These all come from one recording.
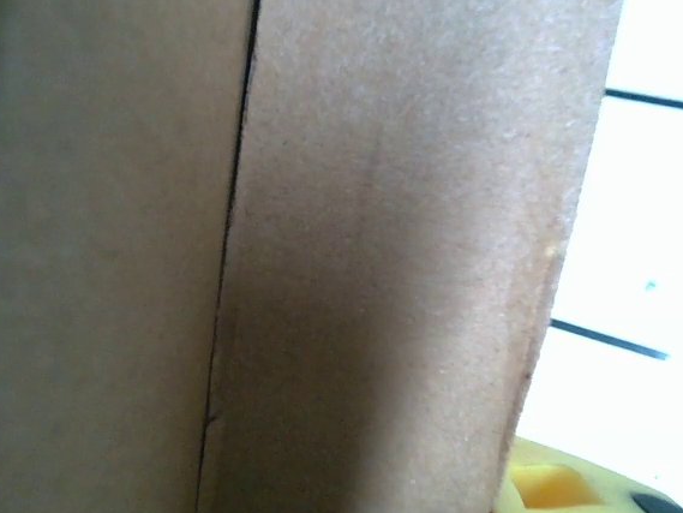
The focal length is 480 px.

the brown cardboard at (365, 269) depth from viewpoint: 0.052 meters.
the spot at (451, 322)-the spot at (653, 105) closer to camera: The spot at (451, 322).
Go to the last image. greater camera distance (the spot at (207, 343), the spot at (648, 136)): The spot at (648, 136).
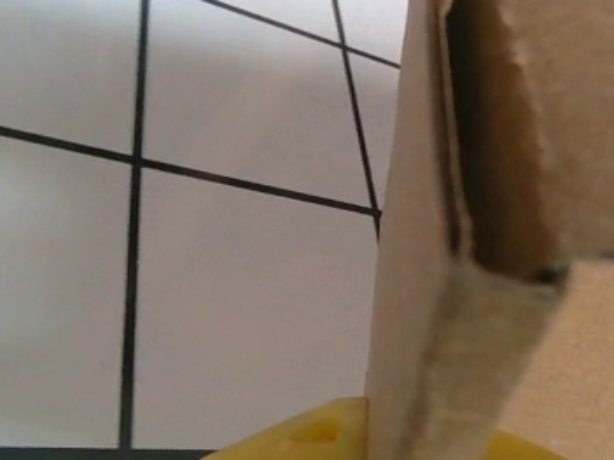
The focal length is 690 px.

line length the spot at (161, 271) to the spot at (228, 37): 0.125 meters.
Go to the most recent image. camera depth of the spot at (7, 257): 0.205 meters.
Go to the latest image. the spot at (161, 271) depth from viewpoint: 0.227 meters.
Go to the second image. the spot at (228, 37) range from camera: 0.304 meters.
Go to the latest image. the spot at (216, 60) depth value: 0.291 meters.
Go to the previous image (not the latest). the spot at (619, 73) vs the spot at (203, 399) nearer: The spot at (203, 399).
